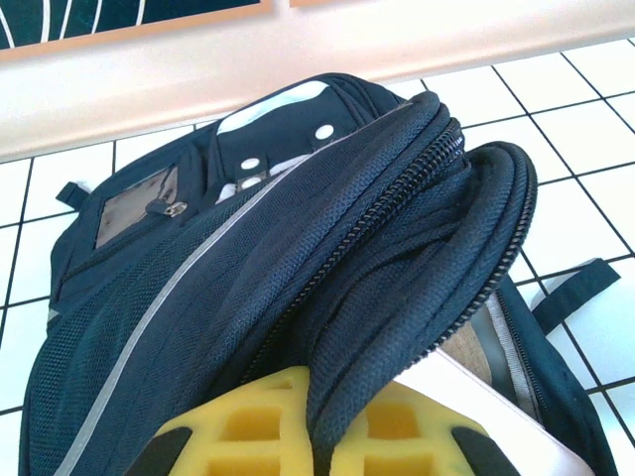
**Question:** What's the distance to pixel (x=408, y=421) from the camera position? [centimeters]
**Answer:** 6.9 centimeters

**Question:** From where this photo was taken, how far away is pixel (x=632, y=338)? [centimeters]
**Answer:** 33.3 centimeters

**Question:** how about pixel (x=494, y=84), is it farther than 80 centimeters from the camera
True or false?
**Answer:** false

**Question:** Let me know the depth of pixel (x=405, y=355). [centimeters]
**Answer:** 6.5 centimeters

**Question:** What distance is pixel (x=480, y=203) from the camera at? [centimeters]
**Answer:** 7.6 centimeters

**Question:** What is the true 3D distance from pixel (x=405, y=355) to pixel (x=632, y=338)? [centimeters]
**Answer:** 37.6 centimeters

